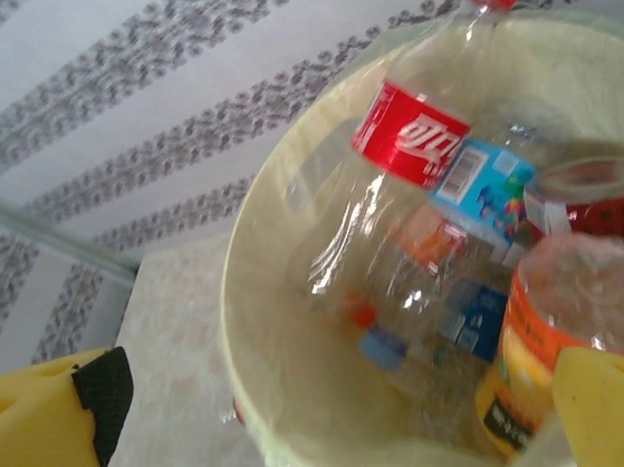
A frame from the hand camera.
> Say whether the plastic bottles @ column 412, row 138 is left of the gripper.
A. Yes
B. No
B
> how much further does the gripper need to advance to be level with the plastic bottles @ column 412, row 138
A. 1030 millimeters
B. 171 millimeters
C. 312 millimeters
D. 567 millimeters
B
